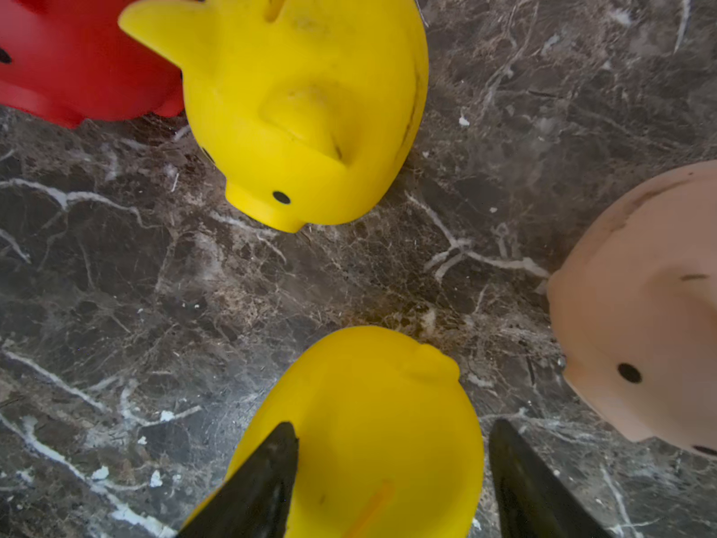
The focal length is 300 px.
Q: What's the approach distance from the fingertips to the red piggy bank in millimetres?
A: 96 millimeters
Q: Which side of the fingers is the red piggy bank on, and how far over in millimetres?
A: 154 millimeters left
